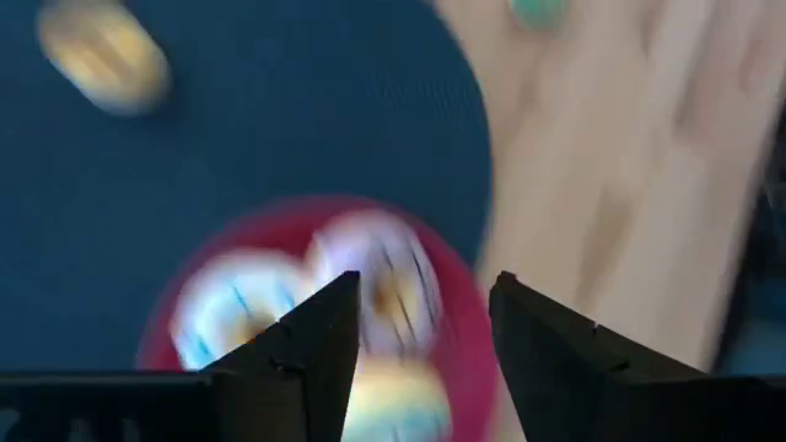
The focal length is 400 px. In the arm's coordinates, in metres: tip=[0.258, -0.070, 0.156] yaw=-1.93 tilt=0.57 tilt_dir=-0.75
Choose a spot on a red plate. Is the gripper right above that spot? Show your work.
Red plate: pixel (279, 228)
Going straight down, the gripper lands at: (355, 293)
Gap right in the image ≈ -0.050 m
Gap up in the image ≈ 0.041 m
Image right, in the arm's axes = (cos(yaw), sin(yaw)) = (cos(-1.93), sin(-1.93)) = (-0.352, -0.936)
Image up, in the arm's axes = (-sin(yaw), cos(yaw)) = (0.936, -0.352)
Move = gap right × image right + gap up × image up = -0.050 × (-0.352, -0.936) + 0.041 × (0.936, -0.352) = (0.056, 0.032) m
Goal = tip + move = (0.258, -0.070) + (0.056, 0.032) = (0.314, -0.038) m
Distance to move = √(0.056² + 0.032²) = 0.064 m
Lined up (within 0.02 m)? 0.064 ≥ 0.02, so no
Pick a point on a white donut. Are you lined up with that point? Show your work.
White donut: pixel (247, 287)
Going straight down, the gripper lands at: (355, 293)
Gap right in the image ≈ -0.065 m
Gap up in the image ≈ 0.003 m
Image right, in the arm's axes = (cos(yaw), sin(yaw)) = (cos(-1.93), sin(-1.93)) = (-0.352, -0.936)
Image up, in the arm's axes = (-sin(yaw), cos(yaw)) = (0.936, -0.352)
Move = gap right × image right + gap up × image up = -0.065 × (-0.352, -0.936) + 0.003 × (0.936, -0.352) = (0.026, 0.060) m
Goal = tip + move = (0.258, -0.070) + (0.026, 0.060) = (0.284, -0.010) m
Distance to move = √(0.026² + 0.060²) = 0.065 m
Lined up (within 0.02 m)? 0.065 ≥ 0.02, so no
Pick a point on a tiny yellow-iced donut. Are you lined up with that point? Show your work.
Tiny yellow-iced donut: pixel (102, 50)
Going straight down, the gripper lands at: (355, 293)
Gap right in the image ≈ -0.152 m
Gap up in the image ≈ 0.138 m
Image right, in the arm's axes = (cos(yaw), sin(yaw)) = (cos(-1.93), sin(-1.93)) = (-0.352, -0.936)
Image up, in the arm's axes = (-sin(yaw), cos(yaw)) = (0.936, -0.352)
Move = gap right × image right + gap up × image up = -0.152 × (-0.352, -0.936) + 0.138 × (0.936, -0.352) = (0.183, 0.094) m
Goal = tip + move = (0.258, -0.070) + (0.183, 0.094) = (0.441, 0.024) m
Distance to move = √(0.183² + 0.094²) = 0.206 m
Lined up (within 0.02 m)? 0.206 ≥ 0.02, so no
